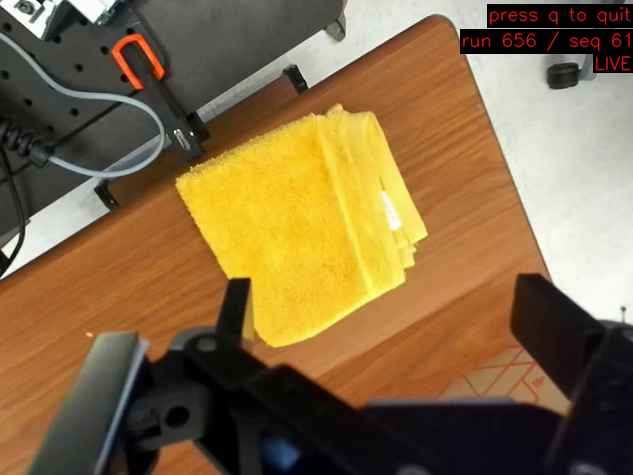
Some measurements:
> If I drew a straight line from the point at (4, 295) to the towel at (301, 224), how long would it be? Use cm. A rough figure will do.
About 26 centimetres, straight-line.
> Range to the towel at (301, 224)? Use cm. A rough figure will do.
41 centimetres, roughly.
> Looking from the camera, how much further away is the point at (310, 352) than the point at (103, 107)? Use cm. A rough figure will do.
Something like 8 centimetres.
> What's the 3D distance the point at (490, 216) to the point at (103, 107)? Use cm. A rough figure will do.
Roughly 36 centimetres.
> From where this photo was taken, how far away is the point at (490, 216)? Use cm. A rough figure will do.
It's roughly 46 centimetres from the lens.
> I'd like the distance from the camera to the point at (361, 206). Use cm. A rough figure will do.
Somewhere near 40 centimetres.
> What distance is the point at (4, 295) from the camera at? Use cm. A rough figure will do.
Roughly 40 centimetres.
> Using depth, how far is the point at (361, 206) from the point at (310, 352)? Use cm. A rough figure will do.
Roughly 17 centimetres.
